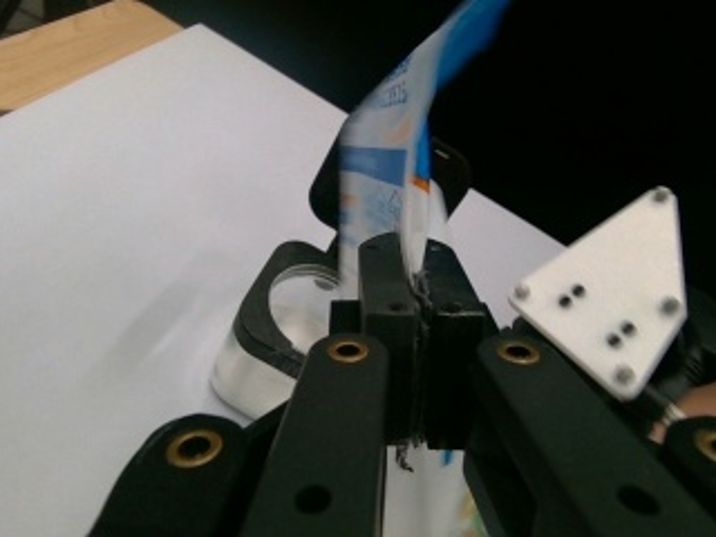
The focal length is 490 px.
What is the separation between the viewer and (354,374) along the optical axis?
0.07 meters

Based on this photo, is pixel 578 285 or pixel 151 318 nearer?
pixel 578 285

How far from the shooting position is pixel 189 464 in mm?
56

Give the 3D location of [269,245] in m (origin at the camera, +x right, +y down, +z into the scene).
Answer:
(-0.068, -0.018, 0.375)

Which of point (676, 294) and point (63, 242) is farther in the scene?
point (63, 242)

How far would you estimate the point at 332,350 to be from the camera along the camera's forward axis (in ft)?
0.25

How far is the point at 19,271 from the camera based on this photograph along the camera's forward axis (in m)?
0.28

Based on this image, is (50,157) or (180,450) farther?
(50,157)

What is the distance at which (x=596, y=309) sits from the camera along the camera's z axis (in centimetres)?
17.5

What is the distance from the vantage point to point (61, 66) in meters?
0.42

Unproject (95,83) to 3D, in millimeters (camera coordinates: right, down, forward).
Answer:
(-220, -155, 401)

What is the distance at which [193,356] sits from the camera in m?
0.30

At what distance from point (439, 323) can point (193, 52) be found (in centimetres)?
49.6

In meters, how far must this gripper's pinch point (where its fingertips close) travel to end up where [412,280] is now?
0.01

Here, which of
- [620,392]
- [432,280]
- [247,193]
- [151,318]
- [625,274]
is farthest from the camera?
[247,193]

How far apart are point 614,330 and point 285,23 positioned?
1.692 feet

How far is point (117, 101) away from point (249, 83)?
0.14 meters

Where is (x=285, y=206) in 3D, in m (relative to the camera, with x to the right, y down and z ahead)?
(-0.061, -0.052, 0.406)

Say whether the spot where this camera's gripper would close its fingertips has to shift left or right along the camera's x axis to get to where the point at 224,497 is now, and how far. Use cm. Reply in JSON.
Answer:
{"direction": "left", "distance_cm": 2.3}

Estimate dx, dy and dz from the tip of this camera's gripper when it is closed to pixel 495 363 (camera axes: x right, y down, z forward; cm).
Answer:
(1.1, 1.2, -4.0)

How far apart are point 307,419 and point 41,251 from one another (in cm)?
30.3

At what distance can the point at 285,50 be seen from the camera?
57.1 centimetres

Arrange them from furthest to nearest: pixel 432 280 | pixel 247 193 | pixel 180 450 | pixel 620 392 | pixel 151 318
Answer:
1. pixel 247 193
2. pixel 151 318
3. pixel 620 392
4. pixel 432 280
5. pixel 180 450

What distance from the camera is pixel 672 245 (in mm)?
182

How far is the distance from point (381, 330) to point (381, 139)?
2.60 inches

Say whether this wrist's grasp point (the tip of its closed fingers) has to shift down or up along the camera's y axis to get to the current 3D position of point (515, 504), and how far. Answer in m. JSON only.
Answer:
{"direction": "down", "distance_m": 0.031}

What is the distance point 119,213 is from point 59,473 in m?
0.17
